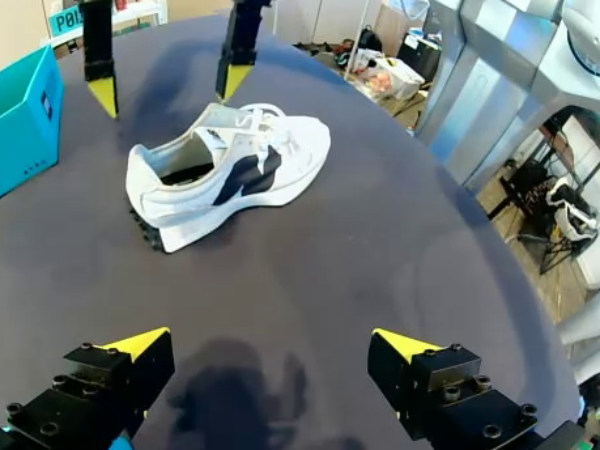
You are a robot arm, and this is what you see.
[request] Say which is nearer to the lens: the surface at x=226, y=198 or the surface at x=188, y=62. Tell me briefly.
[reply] Closer: the surface at x=226, y=198
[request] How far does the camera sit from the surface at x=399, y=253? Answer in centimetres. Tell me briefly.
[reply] The depth is 36.1 cm.
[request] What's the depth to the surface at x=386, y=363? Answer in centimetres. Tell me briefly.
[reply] Its depth is about 9.5 cm.
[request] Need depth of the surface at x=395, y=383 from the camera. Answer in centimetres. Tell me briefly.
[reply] The surface at x=395, y=383 sits about 8.5 cm away.
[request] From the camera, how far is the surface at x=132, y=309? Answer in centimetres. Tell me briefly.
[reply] The surface at x=132, y=309 sits about 25.2 cm away.
